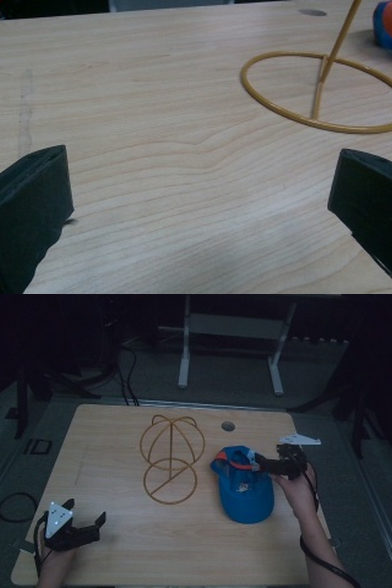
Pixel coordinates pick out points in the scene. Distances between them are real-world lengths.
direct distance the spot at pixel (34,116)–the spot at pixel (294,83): 25 centimetres
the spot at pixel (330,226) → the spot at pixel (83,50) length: 31 centimetres
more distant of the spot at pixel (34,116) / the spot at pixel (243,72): The spot at pixel (243,72)
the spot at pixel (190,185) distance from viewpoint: 17 centimetres
